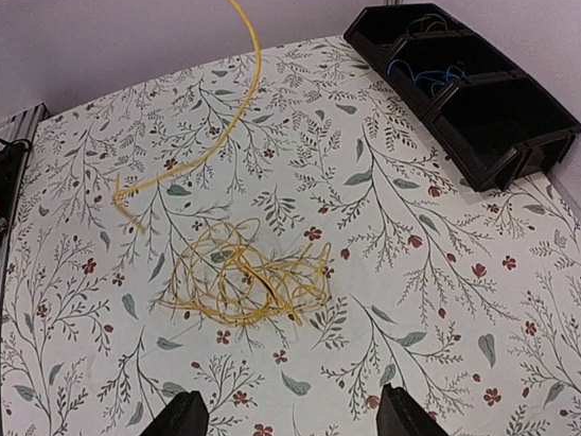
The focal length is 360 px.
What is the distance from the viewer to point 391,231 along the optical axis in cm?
36.3

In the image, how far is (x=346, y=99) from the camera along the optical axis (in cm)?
49.6

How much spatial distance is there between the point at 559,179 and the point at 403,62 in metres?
0.281

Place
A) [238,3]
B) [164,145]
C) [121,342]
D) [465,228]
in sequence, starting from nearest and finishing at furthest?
1. [121,342]
2. [465,228]
3. [164,145]
4. [238,3]

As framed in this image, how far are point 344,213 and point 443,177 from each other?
13.4 cm

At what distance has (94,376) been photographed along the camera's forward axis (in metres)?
0.287

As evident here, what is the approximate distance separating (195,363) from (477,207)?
33.7 centimetres

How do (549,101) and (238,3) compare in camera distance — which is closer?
(549,101)

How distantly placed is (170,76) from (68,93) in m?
0.230

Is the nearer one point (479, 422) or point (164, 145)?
point (479, 422)

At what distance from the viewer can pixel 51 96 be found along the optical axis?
0.578 metres

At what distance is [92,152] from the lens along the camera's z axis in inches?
18.47

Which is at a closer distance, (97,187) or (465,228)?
(465,228)

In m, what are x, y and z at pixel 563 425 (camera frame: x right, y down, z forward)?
(0.253, 0.190, 0.228)

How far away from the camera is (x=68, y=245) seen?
375mm

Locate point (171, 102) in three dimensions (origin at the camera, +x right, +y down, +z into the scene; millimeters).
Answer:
(-184, -179, 519)

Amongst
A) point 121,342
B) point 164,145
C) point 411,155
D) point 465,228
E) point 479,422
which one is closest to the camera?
point 479,422

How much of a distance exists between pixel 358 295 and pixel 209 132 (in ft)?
0.958

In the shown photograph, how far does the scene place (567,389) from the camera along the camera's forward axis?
0.811ft

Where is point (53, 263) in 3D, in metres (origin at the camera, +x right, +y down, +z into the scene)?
(-0.279, 0.053, 0.361)

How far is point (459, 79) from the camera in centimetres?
38.9

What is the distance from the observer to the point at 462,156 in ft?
1.231

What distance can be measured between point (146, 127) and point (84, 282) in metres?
0.248
